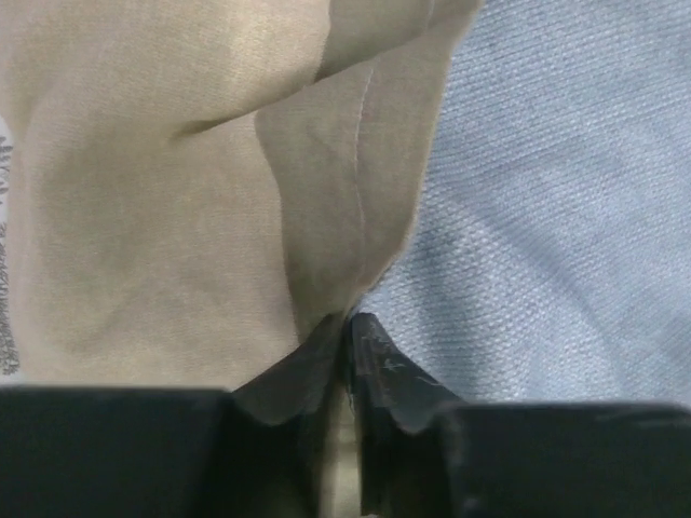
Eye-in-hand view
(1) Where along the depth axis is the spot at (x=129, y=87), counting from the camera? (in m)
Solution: The camera is 0.136m from the spot at (x=129, y=87).
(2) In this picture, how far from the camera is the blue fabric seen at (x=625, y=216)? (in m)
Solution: Close to 0.203m.
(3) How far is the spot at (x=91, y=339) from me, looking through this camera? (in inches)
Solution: It's roughly 6.1in from the lens.
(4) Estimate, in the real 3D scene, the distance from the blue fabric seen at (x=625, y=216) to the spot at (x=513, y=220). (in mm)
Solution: Approximately 66mm.
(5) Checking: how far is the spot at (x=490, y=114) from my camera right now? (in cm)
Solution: It's about 18.5cm away.
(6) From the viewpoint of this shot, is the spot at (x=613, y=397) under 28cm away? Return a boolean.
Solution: true
